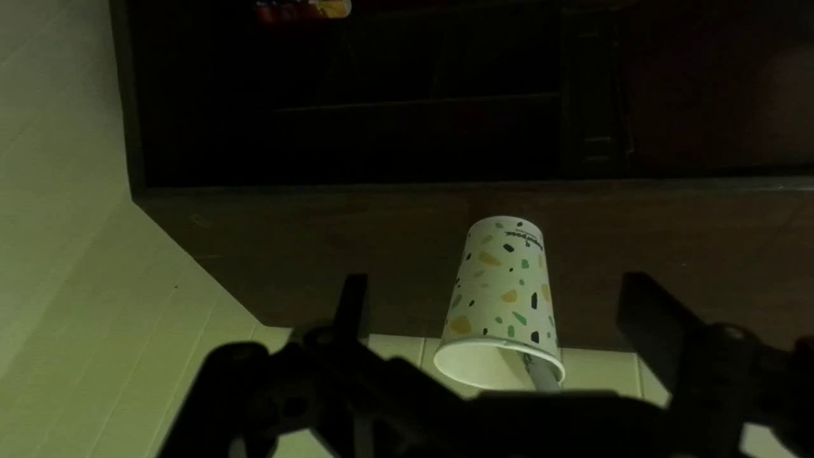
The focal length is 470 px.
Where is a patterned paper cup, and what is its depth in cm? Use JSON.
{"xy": [498, 336], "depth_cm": 29.0}
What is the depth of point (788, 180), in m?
0.292
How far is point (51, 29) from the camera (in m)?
0.762
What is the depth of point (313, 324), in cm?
60.5
